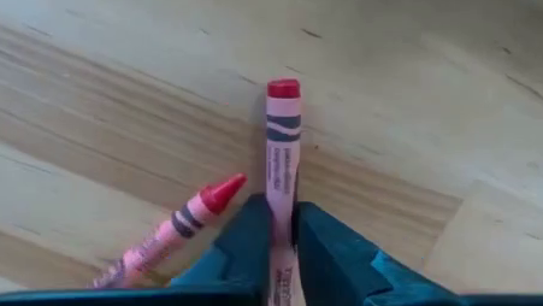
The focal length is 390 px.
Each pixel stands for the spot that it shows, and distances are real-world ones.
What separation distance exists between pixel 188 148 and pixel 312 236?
0.04 m

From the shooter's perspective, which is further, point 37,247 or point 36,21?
point 37,247

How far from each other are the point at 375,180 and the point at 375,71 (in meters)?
0.03

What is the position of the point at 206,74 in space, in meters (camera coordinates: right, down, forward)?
(-0.017, -0.020, 0.101)

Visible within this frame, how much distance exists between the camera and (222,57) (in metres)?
0.10

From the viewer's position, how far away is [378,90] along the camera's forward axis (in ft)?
0.34

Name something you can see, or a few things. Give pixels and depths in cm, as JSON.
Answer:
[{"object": "red crayon", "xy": [282, 160], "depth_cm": 10.1}]

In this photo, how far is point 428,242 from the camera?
0.388ft

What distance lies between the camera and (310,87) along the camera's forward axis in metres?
0.10

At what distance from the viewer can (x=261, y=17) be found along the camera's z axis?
97 millimetres

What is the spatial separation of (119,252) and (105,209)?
0.048 feet

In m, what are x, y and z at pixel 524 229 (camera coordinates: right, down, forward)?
(0.074, 0.023, 0.118)

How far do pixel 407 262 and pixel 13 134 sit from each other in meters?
0.12

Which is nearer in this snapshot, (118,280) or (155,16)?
(155,16)

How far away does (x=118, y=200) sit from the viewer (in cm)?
11.1

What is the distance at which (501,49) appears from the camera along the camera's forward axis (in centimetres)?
10.1

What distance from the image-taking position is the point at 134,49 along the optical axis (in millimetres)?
98
